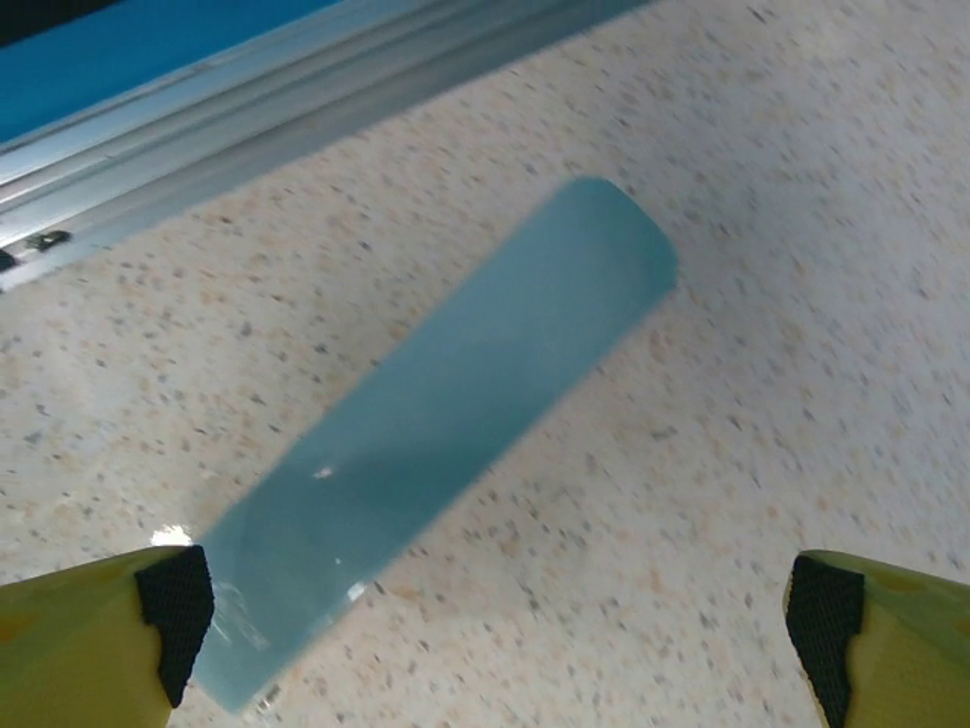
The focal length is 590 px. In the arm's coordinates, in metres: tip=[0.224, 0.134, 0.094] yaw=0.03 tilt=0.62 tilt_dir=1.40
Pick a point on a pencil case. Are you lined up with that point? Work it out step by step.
Pencil case: at (440, 455)
Where the gripper would land if lowered vertically: (455, 515)
Gap right in the image ≈ -0.004 m
Gap up in the image ≈ 0.018 m
Image right, in the arm's axes = (cos(yaw), sin(yaw)) = (cos(0.03), sin(0.03)) = (1.000, 0.030)
Image up, in the arm's axes = (-sin(yaw), cos(yaw)) = (-0.030, 1.000)
Move = gap right × image right + gap up × image up = -0.004 × (1.000, 0.030) + 0.018 × (-0.030, 1.000) = (-0.005, 0.018) m
Target = tip + move = (0.224, 0.134) + (-0.005, 0.018) = (0.219, 0.152) m
Distance to move = √((-0.005)² + 0.018²) = 0.019 m
Lined up (within 0.02 m)? 0.019 < 0.02, so yes
